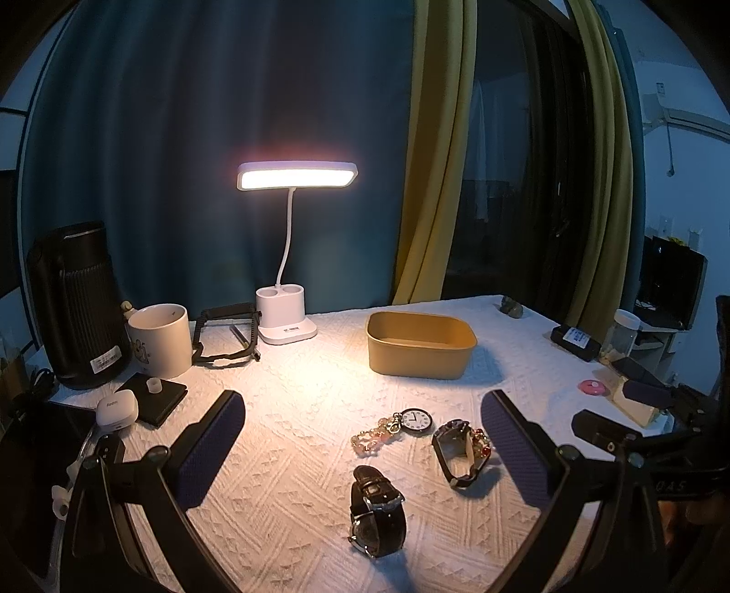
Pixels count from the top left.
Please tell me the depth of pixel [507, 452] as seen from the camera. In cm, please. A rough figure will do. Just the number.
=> 8
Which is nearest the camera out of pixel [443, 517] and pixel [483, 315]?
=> pixel [443, 517]
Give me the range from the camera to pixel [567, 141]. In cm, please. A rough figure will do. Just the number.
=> 77
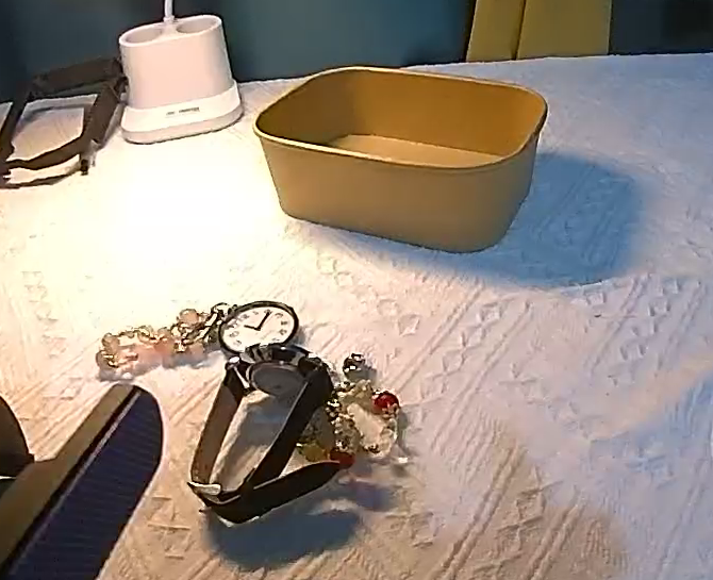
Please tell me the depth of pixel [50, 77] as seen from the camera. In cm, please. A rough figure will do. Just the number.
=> 54
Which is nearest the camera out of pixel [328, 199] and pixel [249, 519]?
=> pixel [249, 519]
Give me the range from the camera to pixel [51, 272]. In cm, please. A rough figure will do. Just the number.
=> 37
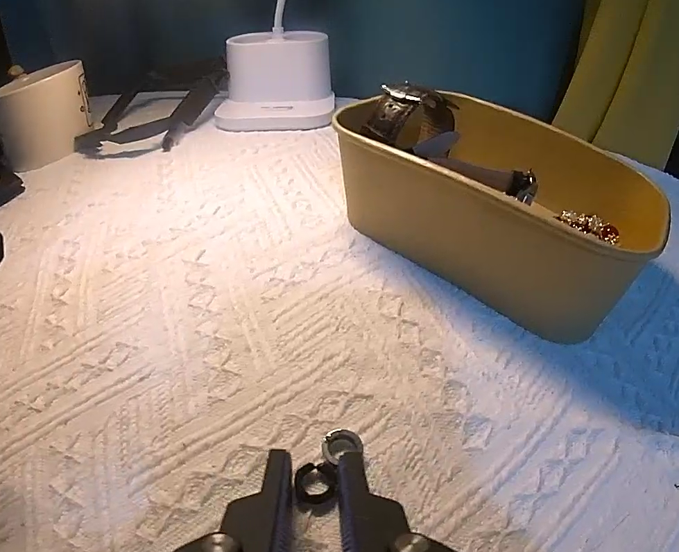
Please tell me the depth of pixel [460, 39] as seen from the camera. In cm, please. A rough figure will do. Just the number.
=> 35
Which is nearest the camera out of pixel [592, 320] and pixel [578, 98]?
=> pixel [592, 320]
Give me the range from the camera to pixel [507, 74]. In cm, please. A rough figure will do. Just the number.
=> 36
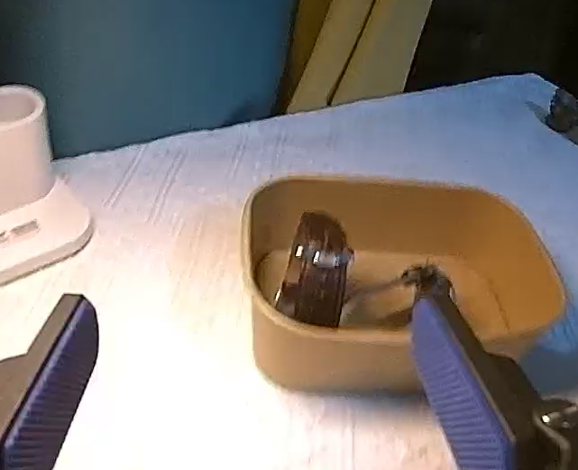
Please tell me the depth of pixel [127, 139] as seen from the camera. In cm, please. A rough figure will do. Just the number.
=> 41
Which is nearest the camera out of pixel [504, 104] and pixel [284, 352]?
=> pixel [284, 352]
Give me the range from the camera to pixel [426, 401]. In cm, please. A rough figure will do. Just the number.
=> 28
